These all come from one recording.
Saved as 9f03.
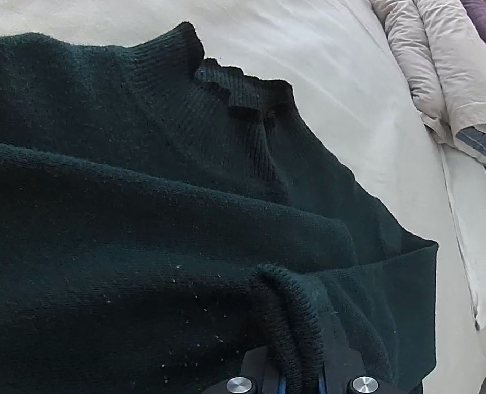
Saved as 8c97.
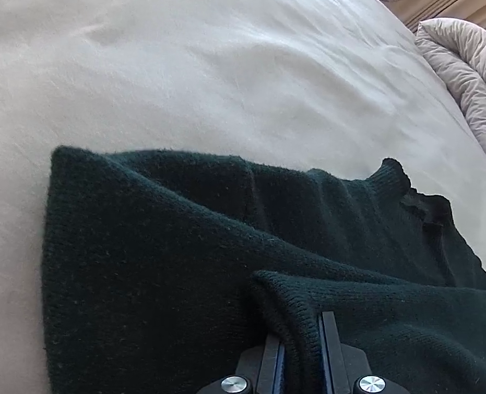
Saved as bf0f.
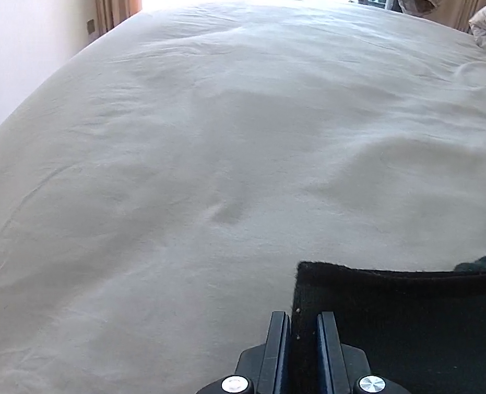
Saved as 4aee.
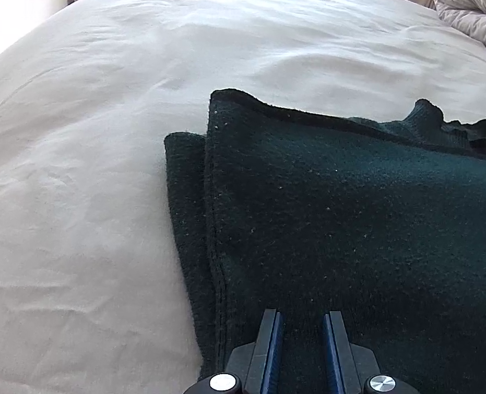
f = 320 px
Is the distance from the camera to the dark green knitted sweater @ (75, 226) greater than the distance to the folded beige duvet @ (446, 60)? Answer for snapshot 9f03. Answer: No
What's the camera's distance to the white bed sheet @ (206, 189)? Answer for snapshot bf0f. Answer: 223 mm
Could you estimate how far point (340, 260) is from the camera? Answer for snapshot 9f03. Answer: 223 mm
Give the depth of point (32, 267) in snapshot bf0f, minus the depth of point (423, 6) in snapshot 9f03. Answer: -605 mm
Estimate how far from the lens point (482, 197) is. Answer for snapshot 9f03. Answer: 879 mm
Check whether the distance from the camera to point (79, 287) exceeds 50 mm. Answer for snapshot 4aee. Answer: Yes
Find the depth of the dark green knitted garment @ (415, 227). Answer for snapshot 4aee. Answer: 146 mm
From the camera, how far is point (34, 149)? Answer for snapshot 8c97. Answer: 110 mm
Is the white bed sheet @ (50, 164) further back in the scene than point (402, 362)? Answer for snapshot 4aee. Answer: Yes
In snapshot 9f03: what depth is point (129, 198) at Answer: 132 mm
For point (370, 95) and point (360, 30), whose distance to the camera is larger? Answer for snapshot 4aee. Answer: Point (360, 30)
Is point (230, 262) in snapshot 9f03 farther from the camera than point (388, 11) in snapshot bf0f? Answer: No
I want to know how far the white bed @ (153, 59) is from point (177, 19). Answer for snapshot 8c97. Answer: 60 mm
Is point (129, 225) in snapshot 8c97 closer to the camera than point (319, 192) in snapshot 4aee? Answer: Yes
